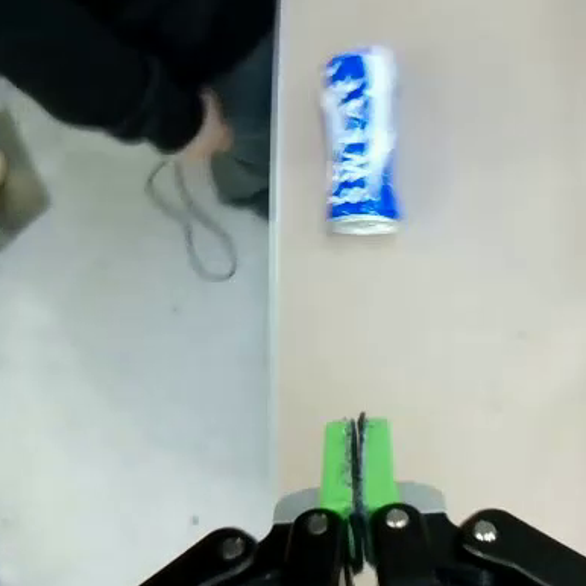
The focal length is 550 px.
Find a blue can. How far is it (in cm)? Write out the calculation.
Location: (360, 78)
Edge pixels: (328, 142), (394, 140)
Size in the image = √((394 - 328)² + (142 - 140)²) = 66 px
Actual size ≈ 4.7 cm
Depth = focal length × actual size / size in the image = 550 × 4.7 / 66 = 39.2 cm
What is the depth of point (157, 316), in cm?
133.3
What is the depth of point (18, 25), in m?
0.327
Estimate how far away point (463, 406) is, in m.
0.409
